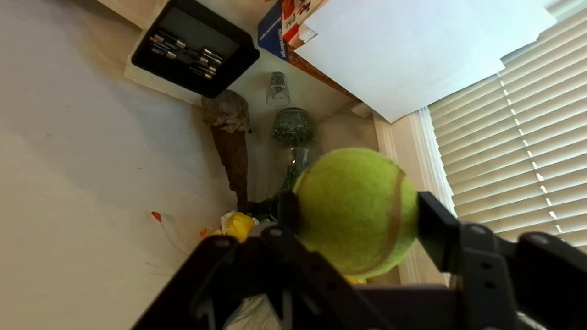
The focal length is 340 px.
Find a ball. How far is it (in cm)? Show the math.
Position in the image: (355, 206)
Edge pixels: (306, 170), (408, 250)
Apparent span = sqrt((408 - 306)^2 + (250 - 170)^2) = 130 px
Real span ≈ 5.8 cm
Depth = focal length * real span / apparent span = 340 * 5.8 / 130 = 15.2 cm
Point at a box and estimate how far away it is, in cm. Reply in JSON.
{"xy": [240, 63], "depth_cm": 65.3}
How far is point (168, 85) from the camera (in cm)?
74.2
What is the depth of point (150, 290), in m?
0.583
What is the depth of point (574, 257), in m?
0.105
